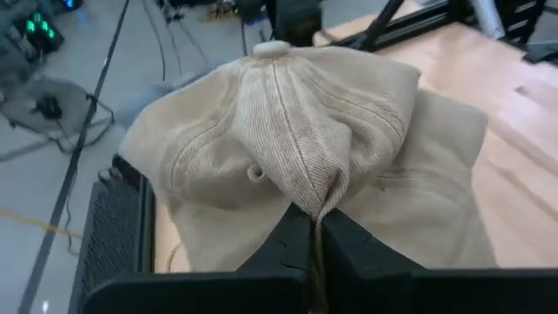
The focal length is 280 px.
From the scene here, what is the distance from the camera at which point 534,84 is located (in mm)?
458

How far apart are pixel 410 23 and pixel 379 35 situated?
0.103 meters

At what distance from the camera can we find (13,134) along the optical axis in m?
2.580

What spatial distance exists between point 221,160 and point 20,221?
2388 mm

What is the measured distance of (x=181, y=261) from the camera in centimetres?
38.8

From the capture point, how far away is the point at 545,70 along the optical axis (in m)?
0.472

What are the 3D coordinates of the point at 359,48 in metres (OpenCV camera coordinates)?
(0.171, -0.244, 0.616)

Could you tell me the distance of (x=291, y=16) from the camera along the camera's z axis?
537mm

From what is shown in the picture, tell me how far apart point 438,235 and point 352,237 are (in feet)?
0.213

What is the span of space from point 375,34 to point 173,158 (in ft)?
2.006

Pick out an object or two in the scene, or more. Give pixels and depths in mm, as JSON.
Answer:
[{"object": "top button", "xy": [272, 47], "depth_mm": 121}]

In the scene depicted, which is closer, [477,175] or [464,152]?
[464,152]

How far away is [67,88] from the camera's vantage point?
2056mm

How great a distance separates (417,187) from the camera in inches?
4.76

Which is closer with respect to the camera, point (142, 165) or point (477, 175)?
point (142, 165)

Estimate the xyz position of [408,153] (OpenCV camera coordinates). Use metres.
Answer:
(0.057, -0.003, 0.126)

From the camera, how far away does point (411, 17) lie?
25.81 inches

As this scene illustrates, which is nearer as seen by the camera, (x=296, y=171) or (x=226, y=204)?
(x=296, y=171)
